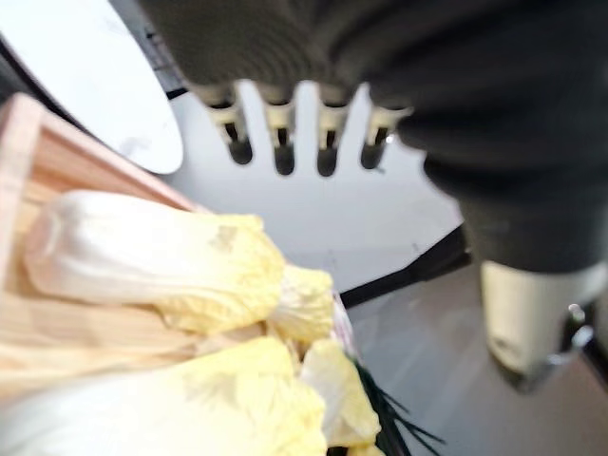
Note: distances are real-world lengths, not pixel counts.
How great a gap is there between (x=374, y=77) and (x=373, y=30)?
0.035 ft

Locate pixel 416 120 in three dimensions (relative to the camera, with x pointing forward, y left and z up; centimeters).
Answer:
(6.3, -2.3, 2.5)

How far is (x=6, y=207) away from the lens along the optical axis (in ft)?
0.426

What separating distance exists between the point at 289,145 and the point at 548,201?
0.422 feet

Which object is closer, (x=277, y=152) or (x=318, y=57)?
(x=318, y=57)

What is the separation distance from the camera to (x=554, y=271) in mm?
69

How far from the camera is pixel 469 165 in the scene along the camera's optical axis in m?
0.062

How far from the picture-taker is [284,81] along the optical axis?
0.088m

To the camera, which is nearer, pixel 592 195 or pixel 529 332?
pixel 592 195

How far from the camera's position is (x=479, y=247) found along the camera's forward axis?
7.8cm

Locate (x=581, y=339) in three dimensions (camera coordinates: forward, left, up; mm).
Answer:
(86, -81, -31)

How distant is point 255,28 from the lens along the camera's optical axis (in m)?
0.071

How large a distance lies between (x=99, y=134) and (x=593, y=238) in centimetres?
76.0

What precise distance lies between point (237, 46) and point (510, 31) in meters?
0.064

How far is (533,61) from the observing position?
4.0cm

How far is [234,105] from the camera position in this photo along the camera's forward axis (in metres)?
0.112

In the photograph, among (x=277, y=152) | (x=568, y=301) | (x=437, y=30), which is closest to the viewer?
(x=437, y=30)

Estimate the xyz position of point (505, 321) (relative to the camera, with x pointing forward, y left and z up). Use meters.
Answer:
(0.091, -0.061, -0.027)

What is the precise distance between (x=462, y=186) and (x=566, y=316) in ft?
0.163

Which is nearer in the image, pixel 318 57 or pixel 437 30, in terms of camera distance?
pixel 437 30

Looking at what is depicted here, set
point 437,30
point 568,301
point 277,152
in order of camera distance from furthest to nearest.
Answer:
point 277,152
point 568,301
point 437,30

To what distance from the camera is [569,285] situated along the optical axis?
7.0cm

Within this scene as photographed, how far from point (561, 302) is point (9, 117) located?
0.251 m
